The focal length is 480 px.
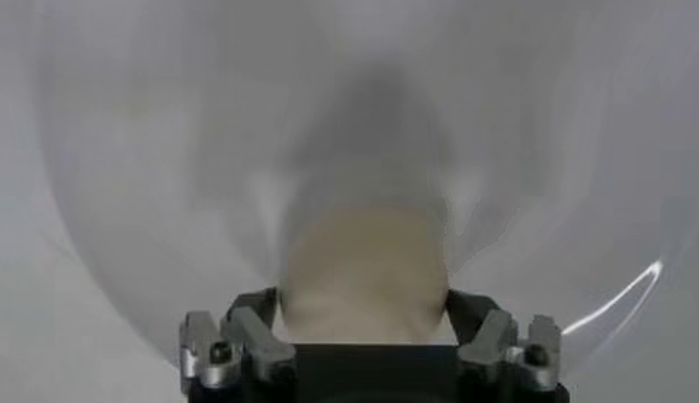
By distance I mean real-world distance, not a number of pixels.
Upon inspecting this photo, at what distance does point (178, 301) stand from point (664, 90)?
0.27 m

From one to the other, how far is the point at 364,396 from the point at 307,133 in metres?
0.14

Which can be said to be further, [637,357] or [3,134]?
[637,357]

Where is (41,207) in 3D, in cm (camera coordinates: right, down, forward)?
(-15.6, 0.3, 23.6)

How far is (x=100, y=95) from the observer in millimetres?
218

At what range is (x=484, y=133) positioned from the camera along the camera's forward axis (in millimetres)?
245

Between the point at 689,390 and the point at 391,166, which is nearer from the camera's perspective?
the point at 391,166

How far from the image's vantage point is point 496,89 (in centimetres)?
24.2

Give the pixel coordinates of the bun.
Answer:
(362, 274)

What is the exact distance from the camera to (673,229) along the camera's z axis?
0.26m

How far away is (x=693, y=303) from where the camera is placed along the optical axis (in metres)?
0.27

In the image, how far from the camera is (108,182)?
8.88 inches

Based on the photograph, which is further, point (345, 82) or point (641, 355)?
point (641, 355)

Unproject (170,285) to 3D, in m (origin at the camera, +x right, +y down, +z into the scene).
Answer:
(-0.090, 0.042, 0.239)

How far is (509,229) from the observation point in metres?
0.25

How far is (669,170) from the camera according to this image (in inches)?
9.87

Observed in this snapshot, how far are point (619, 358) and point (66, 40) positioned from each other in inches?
13.04

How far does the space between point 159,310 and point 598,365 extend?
242 mm
